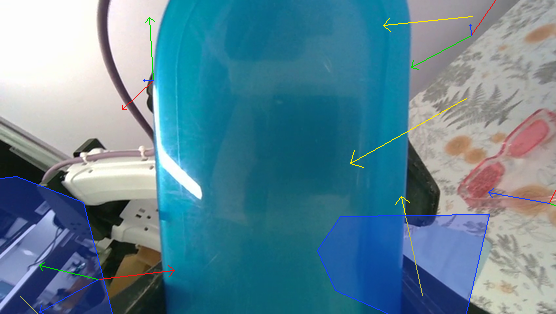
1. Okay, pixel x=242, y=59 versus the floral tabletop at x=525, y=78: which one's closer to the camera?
Pixel x=242, y=59.
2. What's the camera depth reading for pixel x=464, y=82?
Estimated at 537 mm.
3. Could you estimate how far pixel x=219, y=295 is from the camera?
Looks like 70 mm.
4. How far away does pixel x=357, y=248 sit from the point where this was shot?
About 67 mm from the camera.
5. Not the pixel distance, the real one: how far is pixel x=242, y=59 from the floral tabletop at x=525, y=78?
Best guess: 556 mm.
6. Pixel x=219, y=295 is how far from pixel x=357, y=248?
About 36 mm.
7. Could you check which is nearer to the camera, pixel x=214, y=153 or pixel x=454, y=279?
Closer: pixel x=214, y=153
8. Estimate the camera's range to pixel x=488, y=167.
398 mm from the camera.
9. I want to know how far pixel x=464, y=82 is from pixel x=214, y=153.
Roughly 617 mm in a straight line.
